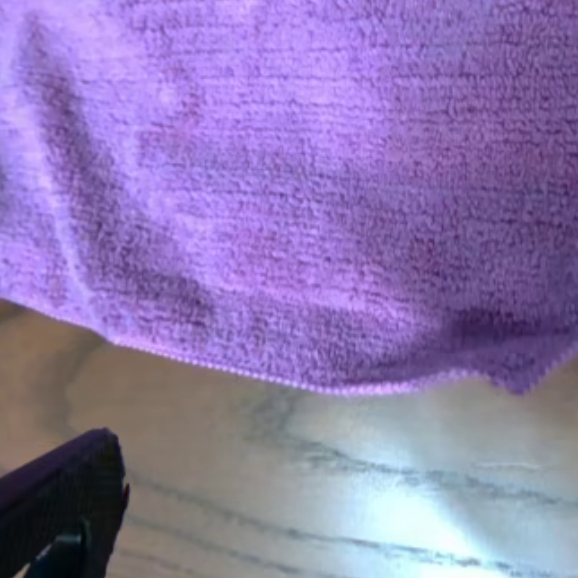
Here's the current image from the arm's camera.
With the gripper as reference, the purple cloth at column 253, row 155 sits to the left.
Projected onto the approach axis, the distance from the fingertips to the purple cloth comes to 0.106m.
